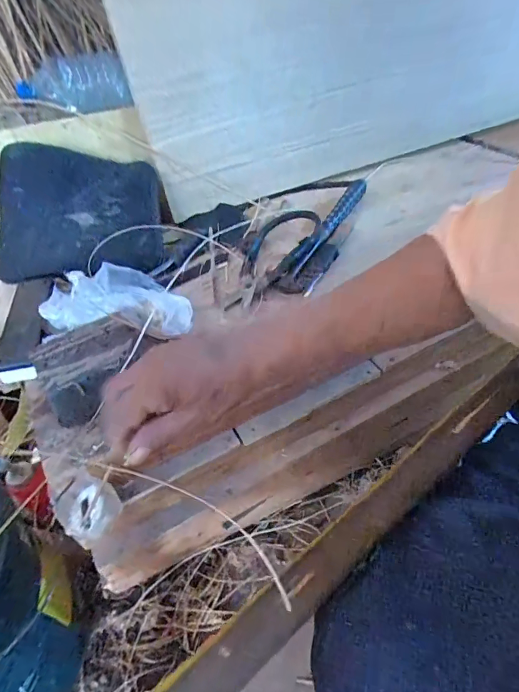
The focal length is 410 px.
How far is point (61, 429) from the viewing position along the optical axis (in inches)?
16.24

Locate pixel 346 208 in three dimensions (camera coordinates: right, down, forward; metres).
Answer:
(0.140, -0.222, 0.669)

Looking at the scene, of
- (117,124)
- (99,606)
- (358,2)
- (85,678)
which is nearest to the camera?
(358,2)

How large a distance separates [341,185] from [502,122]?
0.45 metres

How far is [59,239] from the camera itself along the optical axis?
0.57m

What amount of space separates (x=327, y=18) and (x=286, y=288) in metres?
0.31

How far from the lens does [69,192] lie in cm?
56.4

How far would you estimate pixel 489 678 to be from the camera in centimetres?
26.3

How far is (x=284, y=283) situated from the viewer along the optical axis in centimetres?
55.6

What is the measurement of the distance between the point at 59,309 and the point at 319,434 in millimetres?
350

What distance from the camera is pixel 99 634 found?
57.4 cm

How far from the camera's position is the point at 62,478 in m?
0.39

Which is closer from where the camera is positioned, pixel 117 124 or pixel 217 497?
pixel 217 497

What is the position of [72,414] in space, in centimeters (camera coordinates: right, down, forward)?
(-18.9, 7.0, 41.0)

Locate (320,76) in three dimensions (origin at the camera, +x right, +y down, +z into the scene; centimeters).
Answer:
(9.5, -42.3, 65.4)

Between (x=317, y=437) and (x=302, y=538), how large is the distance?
213mm

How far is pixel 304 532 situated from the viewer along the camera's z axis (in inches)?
25.67

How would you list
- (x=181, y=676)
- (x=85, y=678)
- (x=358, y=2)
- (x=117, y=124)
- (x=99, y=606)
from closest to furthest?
(x=181, y=676), (x=358, y=2), (x=85, y=678), (x=99, y=606), (x=117, y=124)

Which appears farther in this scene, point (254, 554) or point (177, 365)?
point (254, 554)

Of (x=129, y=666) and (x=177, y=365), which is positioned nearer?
(x=177, y=365)

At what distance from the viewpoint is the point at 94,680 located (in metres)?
0.53

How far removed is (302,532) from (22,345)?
0.49 metres

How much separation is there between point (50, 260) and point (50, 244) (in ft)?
0.07
